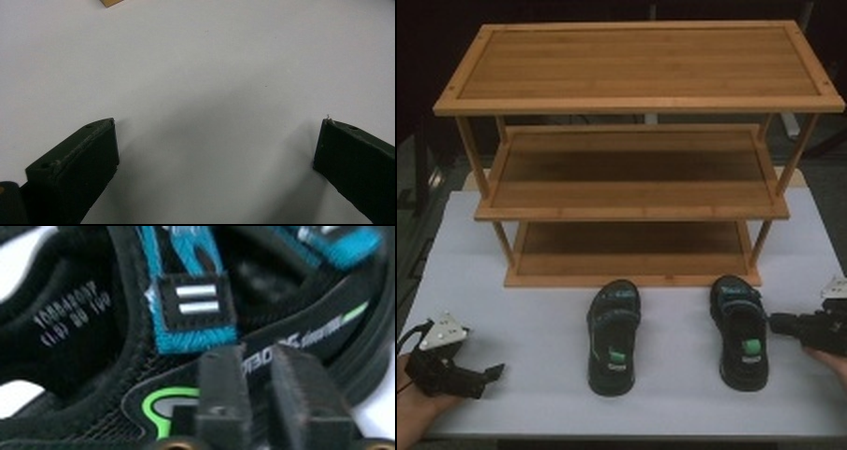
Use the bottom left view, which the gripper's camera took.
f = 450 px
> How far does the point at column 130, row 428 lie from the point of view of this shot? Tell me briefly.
I'd say 3.8 in.
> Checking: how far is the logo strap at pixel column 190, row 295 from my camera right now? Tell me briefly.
Maybe 4.0 in.
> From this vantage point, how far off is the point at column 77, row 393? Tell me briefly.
Somewhere near 6.4 in.
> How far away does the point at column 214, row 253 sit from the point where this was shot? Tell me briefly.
The point at column 214, row 253 sits about 4.3 in away.
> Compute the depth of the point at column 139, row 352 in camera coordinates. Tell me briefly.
Depth: 4.1 in.
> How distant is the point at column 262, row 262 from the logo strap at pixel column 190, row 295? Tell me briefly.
About 2.1 in.
